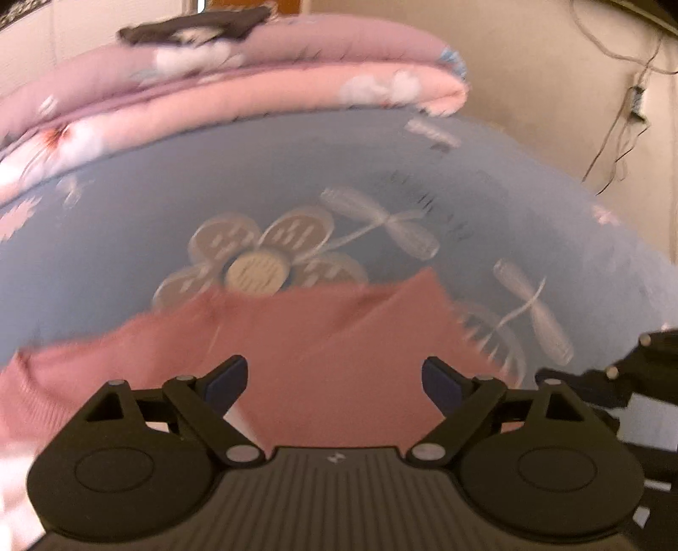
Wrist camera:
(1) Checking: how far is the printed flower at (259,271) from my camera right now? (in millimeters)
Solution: 268
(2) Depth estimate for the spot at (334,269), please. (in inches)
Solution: 10.8
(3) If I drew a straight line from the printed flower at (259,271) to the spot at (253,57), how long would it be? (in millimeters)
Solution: 453
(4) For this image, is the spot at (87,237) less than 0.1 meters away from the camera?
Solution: No.
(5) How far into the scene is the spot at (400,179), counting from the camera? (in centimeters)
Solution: 39.3
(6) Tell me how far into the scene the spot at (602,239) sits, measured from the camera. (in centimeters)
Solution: 37.5
